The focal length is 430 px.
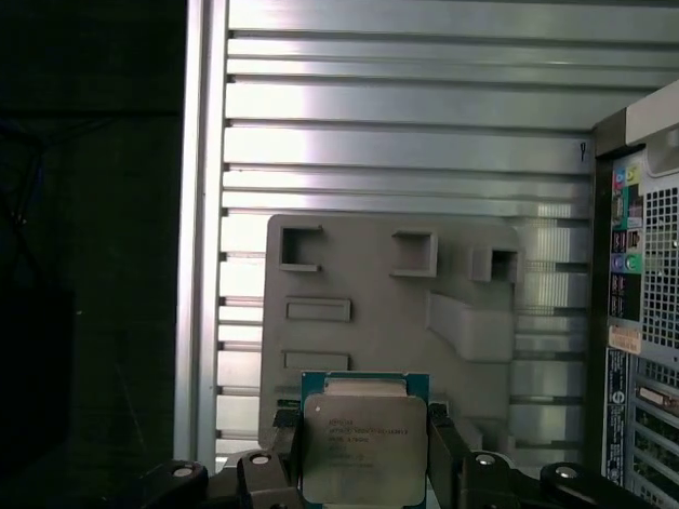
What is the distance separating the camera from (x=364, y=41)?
38.3cm

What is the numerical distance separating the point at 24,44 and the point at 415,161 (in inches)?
53.85

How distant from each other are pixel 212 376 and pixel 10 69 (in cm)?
132.9

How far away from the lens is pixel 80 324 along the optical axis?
1221 millimetres

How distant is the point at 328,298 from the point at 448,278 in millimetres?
106

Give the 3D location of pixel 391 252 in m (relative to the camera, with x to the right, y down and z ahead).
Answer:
(0.046, -0.002, 0.374)

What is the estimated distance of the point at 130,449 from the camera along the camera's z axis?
1.213 metres

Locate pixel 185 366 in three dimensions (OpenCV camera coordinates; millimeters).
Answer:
(-137, 100, 380)

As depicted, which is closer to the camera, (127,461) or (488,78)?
(488,78)

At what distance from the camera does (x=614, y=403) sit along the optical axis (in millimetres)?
362

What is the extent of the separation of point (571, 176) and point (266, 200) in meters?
0.272

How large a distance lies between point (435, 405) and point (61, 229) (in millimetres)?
1370

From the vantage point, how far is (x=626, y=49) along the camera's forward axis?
38.1cm

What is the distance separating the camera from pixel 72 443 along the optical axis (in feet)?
3.988

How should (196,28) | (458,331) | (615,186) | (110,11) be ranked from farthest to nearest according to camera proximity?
(110,11) > (196,28) > (615,186) > (458,331)

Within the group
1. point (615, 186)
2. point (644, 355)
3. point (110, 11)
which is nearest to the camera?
point (644, 355)

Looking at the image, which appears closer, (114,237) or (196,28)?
(196,28)

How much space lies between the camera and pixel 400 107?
1.254 feet

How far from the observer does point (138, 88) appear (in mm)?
1205

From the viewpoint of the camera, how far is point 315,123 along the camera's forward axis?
38.4 cm

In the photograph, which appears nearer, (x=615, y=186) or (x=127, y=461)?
(x=615, y=186)

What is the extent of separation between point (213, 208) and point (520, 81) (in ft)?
0.970

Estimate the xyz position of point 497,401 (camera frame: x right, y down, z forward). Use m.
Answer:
(0.139, 0.129, 0.374)
